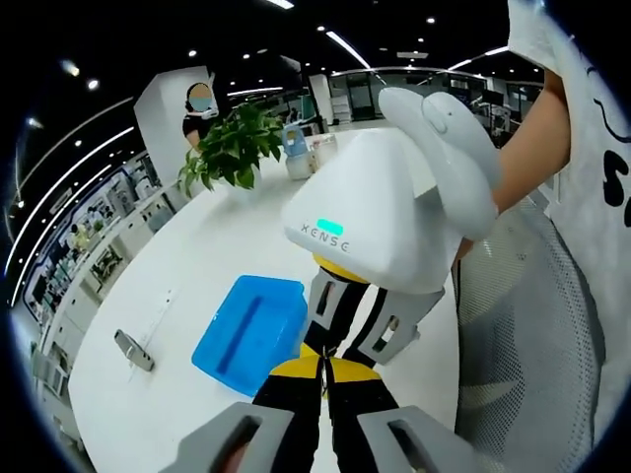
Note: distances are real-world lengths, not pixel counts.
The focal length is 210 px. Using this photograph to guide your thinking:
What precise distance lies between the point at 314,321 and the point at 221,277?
35.4cm

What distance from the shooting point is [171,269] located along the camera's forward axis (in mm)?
498

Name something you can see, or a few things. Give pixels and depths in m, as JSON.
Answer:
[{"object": "blue container", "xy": [251, 330], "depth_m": 0.303}]

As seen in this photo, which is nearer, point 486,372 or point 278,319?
point 486,372

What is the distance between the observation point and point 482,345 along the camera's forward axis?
203 mm

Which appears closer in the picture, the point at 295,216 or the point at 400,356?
the point at 295,216

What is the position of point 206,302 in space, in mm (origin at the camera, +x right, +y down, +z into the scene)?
(-249, 99, 373)

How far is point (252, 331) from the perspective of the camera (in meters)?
0.30

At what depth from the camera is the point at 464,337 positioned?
0.761ft

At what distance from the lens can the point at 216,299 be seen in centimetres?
37.4

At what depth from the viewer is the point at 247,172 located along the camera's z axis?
0.58 meters

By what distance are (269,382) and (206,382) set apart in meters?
0.28

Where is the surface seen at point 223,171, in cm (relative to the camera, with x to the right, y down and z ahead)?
(-32.5, -25.9, 56.1)

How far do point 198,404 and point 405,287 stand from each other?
34.8 centimetres

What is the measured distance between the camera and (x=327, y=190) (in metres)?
0.06

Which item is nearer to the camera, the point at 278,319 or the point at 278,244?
the point at 278,319

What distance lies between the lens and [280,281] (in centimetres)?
30.1

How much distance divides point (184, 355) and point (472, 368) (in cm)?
46.1
